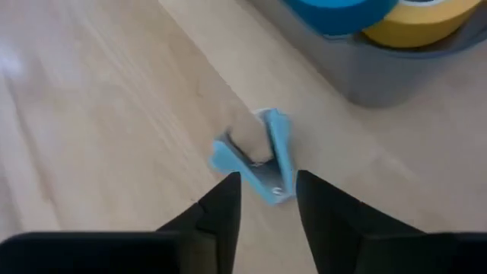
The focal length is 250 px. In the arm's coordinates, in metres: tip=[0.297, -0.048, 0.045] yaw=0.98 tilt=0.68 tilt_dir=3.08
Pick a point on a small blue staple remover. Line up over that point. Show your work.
Small blue staple remover: at (282, 149)
Spot straight below the gripper: (288, 182)
Gap right in the image ≈ -0.001 m
Gap up in the image ≈ 0.019 m
Image right, in the arm's axes = (cos(yaw), sin(yaw)) = (cos(0.98), sin(0.98)) = (0.557, 0.830)
Image up, in the arm's axes = (-sin(yaw), cos(yaw)) = (-0.830, 0.557)
Move = gap right × image right + gap up × image up = -0.001 × (0.557, 0.830) + 0.019 × (-0.830, 0.557) = (-0.016, 0.010) m
Target = tip + move = (0.297, -0.048) + (-0.016, 0.010) = (0.281, -0.038) m
Length of the move = √((-0.016)² + 0.010²) = 0.019 m
Lined up before moving (within 0.02 m)? 0.019 < 0.02, so yes
